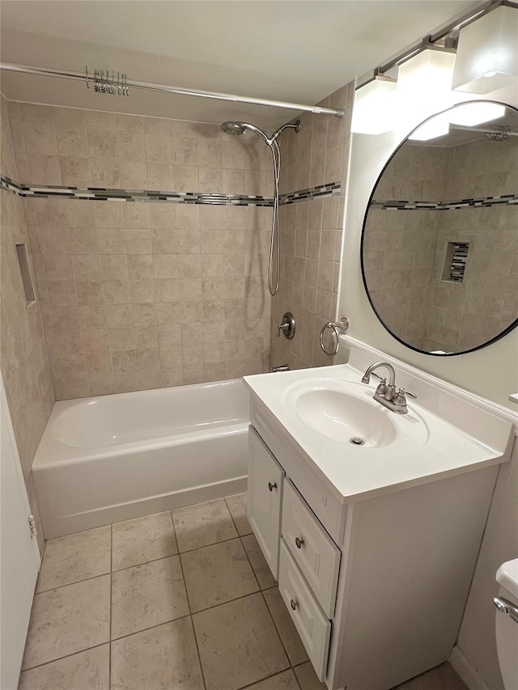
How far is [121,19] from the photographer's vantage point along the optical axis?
112cm

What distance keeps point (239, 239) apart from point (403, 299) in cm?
138

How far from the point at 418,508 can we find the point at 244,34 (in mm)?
1592

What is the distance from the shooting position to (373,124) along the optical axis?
139 centimetres

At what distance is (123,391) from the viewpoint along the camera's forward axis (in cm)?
247

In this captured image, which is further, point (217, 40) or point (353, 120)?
point (353, 120)

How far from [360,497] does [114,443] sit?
6.50 feet

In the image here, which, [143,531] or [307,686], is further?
[143,531]

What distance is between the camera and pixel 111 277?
2.23 m

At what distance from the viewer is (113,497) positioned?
185 centimetres

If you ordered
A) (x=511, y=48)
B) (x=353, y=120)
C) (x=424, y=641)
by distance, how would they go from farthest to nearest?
(x=353, y=120) → (x=424, y=641) → (x=511, y=48)

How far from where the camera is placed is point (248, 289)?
256cm

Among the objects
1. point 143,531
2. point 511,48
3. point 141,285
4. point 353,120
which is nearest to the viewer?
point 511,48

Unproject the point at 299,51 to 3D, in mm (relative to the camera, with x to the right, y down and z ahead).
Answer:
(150, -1079, 1299)

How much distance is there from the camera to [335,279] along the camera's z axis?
178 cm

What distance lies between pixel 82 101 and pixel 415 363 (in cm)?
208

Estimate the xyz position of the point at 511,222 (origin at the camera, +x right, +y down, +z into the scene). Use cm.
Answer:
(69, -34, 97)

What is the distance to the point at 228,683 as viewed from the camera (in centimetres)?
121

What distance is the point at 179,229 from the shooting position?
2.29 meters

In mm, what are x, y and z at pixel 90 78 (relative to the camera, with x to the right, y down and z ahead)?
(-582, -922, 1221)

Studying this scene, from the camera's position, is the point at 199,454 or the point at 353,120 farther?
the point at 199,454

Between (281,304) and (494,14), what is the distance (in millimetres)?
1701

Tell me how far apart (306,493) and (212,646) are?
78 centimetres
